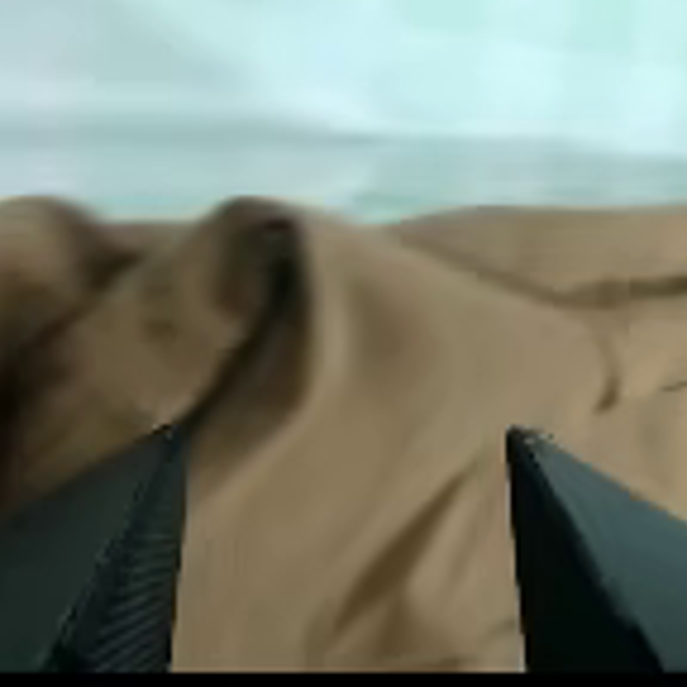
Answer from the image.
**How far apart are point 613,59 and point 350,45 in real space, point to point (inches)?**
About 5 inches.

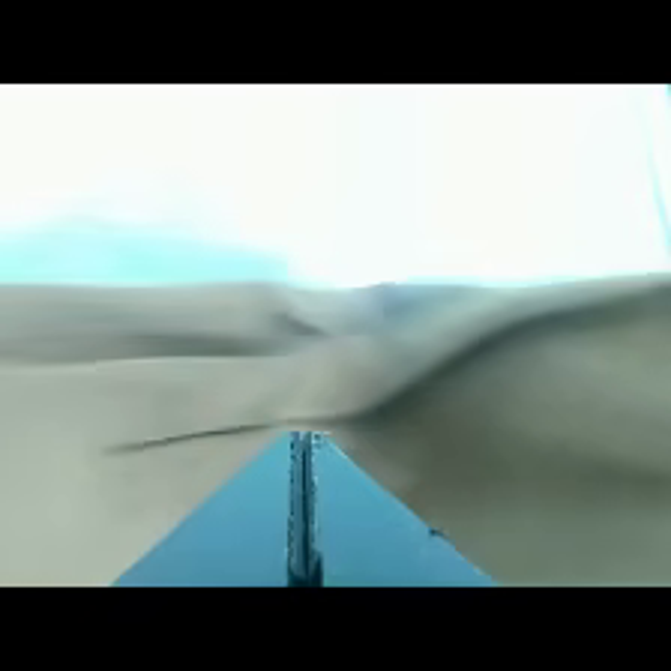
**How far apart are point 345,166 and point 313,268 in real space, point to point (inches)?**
About 2 inches.

